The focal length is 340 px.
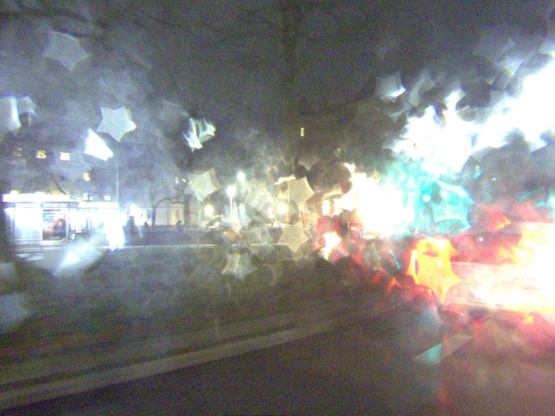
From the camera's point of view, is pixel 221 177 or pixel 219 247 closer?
pixel 219 247

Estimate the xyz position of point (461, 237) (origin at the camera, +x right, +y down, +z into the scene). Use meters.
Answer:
(2.63, 0.41, 4.98)

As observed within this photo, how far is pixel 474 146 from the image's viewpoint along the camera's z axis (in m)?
47.7

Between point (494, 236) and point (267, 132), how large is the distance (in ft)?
14.0

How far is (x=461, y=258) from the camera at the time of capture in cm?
465

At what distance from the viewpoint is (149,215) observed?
57374 mm

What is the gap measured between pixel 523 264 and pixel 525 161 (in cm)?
5501

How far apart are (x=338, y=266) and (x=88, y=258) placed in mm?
5255

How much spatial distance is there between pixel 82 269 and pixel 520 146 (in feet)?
189

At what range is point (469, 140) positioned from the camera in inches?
1880

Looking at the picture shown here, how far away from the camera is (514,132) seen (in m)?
48.9

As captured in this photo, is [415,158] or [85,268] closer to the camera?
[85,268]

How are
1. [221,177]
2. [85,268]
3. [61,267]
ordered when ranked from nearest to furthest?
[61,267] → [85,268] → [221,177]

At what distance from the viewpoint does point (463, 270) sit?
4603mm

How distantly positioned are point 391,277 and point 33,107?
396 inches

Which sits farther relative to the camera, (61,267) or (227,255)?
(227,255)

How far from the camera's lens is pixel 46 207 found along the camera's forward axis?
17.4 m

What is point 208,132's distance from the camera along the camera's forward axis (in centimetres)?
778

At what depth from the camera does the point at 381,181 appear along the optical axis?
147ft

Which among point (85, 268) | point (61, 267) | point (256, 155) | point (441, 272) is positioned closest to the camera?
point (441, 272)

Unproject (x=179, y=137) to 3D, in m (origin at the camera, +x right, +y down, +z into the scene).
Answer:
(-1.82, -1.26, 6.25)

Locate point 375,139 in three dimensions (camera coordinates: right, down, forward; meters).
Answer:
(12.63, -8.48, 44.79)

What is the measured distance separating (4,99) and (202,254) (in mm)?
4657
